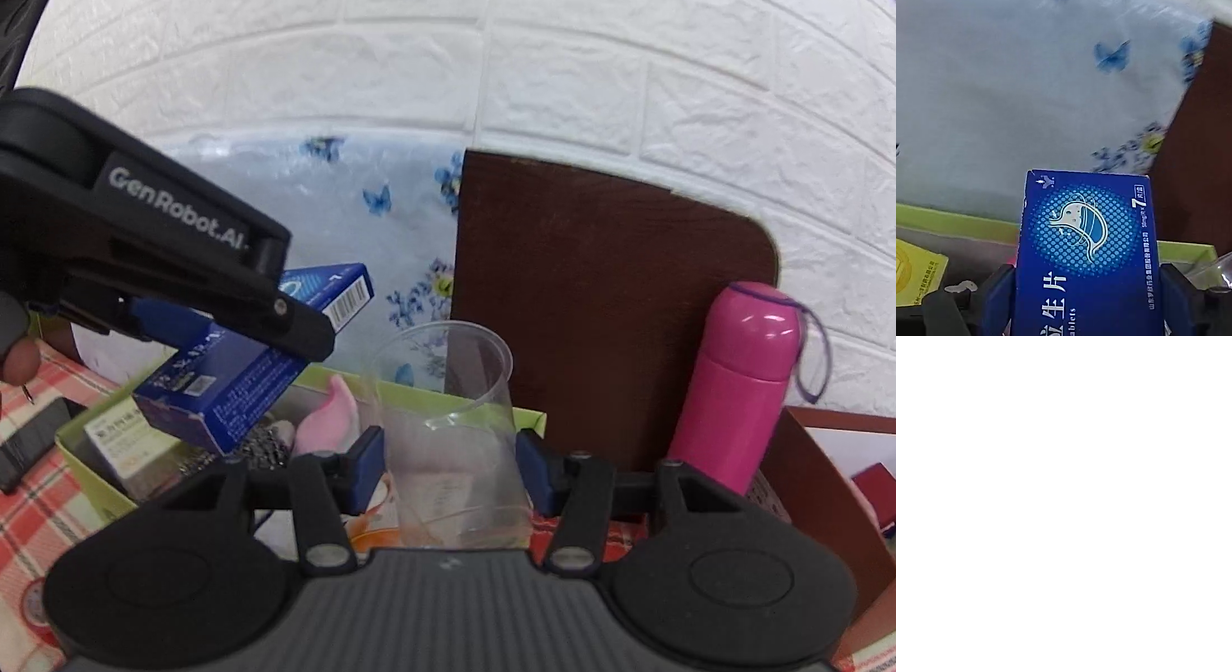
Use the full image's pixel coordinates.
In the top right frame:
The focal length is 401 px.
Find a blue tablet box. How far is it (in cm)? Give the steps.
Location: (1091, 274)
Opposite edges: (1015, 280), (1157, 275)
Span in the image = sqrt((1157 - 1015)^2 + (280 - 275)^2) = 142 px
Actual span ≈ 5.1 cm
Depth = focal length * actual span / span in the image = 401 * 5.1 / 142 = 14.4 cm
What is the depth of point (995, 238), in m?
0.25
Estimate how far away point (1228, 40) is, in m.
0.21
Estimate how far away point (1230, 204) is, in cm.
29.2
